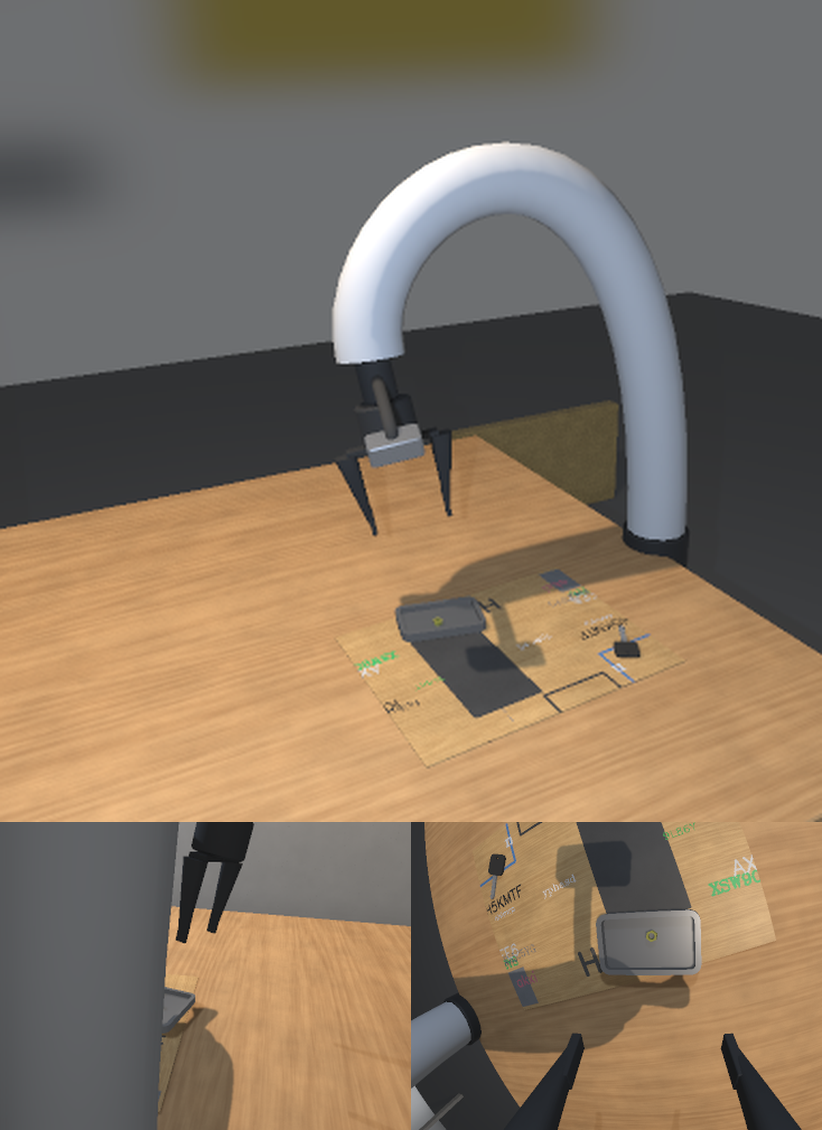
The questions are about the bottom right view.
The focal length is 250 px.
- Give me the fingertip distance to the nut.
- 11.7 centimetres
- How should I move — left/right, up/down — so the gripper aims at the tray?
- left: 0.8 centimetres / up: 0.9 centimetres
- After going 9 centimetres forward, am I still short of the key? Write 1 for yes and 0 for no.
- 1
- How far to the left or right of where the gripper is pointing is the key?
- left: 19.3 centimetres
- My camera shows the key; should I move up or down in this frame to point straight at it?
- up
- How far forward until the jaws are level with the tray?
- 11.5 centimetres
